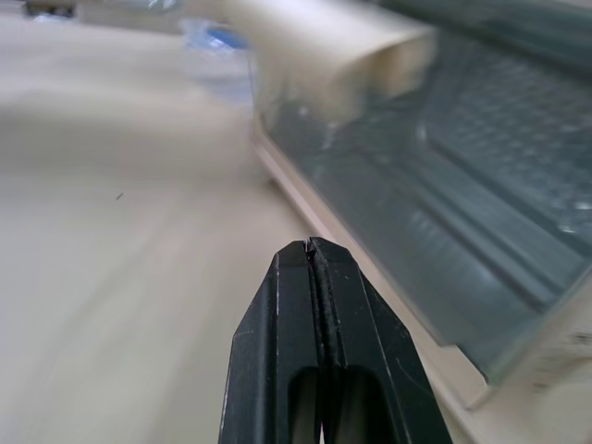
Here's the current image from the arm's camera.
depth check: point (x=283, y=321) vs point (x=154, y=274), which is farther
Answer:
point (x=154, y=274)
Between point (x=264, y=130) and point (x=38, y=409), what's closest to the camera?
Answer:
point (x=38, y=409)
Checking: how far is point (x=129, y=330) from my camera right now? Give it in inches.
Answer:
8.0
